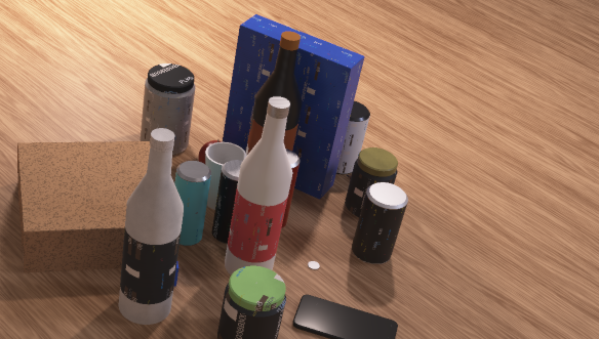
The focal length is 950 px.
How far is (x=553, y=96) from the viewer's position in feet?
6.875

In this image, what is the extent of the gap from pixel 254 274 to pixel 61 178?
361 millimetres

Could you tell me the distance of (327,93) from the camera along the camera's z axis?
1534 millimetres

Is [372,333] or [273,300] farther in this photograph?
[372,333]

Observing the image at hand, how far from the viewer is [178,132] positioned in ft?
5.391

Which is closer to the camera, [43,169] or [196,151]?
[43,169]

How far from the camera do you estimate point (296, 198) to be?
1.635 m

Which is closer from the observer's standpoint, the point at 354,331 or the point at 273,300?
the point at 273,300

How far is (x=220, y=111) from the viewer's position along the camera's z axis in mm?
1818

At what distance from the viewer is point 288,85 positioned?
4.898 ft

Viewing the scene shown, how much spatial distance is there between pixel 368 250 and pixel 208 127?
434 millimetres

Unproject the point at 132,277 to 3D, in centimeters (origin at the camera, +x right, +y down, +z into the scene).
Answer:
(-22.8, 14.7, 128.3)

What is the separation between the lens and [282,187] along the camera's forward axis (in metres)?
1.348

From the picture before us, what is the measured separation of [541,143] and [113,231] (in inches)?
37.32

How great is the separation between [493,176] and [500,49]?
541mm

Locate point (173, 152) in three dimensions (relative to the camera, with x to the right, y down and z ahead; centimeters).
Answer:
(-22.2, -3.1, 166.3)

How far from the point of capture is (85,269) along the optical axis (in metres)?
1.397
